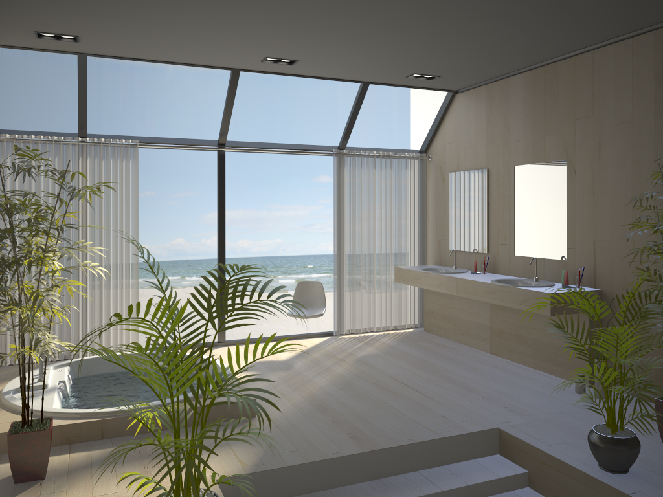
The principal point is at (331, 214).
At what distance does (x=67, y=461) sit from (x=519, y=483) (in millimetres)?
2625

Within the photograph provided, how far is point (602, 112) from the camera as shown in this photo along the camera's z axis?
4592 millimetres

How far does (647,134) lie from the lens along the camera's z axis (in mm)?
4223

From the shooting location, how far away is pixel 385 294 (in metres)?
6.63

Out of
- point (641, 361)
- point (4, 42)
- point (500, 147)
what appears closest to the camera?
point (641, 361)

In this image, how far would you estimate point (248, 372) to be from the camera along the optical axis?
5.01 meters

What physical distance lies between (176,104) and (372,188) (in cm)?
1075

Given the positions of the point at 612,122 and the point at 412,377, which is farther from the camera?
the point at 412,377

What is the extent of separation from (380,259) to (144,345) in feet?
36.0

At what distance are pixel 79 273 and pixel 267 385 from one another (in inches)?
84.3

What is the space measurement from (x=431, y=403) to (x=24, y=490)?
8.59ft

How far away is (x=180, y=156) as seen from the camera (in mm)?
15880

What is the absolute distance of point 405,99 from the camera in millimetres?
16992

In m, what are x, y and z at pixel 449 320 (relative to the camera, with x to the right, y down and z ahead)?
(1.30, 1.17, 6.29)

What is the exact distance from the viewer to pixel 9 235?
2.82m

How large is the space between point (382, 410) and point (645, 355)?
200cm

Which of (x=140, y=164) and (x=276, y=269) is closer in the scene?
(x=140, y=164)

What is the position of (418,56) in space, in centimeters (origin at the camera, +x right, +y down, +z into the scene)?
(76, -137, 499)

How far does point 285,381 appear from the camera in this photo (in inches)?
186

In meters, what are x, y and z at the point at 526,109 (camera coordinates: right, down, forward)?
(1.83, -0.98, 5.39)

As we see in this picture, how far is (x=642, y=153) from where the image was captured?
4.26 m

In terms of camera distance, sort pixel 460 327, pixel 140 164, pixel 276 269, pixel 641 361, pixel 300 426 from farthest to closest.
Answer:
1. pixel 276 269
2. pixel 140 164
3. pixel 460 327
4. pixel 641 361
5. pixel 300 426

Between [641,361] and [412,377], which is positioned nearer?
[641,361]
